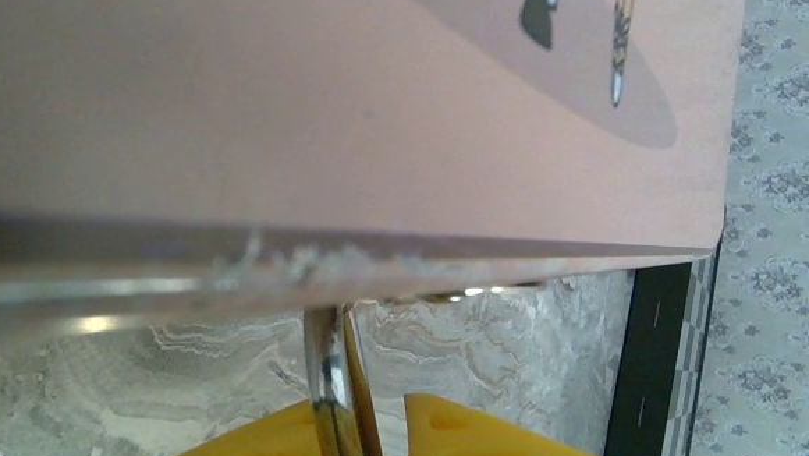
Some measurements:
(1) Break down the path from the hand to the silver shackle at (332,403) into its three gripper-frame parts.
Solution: 0.6 cm to the left / 2.4 cm up / 2.1 cm back.
